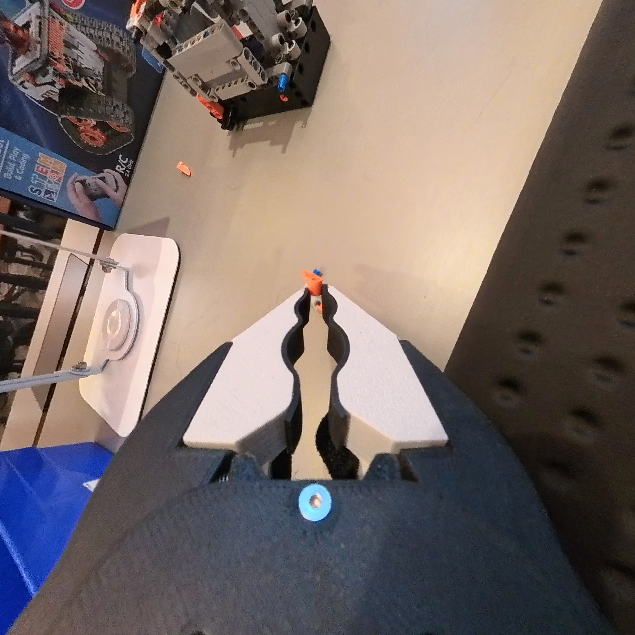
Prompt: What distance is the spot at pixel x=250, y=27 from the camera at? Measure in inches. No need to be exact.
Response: I'd say 7 in.

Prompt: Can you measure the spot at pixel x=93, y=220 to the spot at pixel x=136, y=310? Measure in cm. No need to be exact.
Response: Estimated: 16 cm.

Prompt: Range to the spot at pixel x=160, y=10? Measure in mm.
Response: I'd say 174 mm.

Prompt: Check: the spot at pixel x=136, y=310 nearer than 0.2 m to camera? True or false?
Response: false

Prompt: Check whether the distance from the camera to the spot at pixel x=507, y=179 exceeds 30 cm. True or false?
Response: false

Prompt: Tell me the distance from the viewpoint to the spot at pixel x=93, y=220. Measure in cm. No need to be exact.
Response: It's 36 cm away.

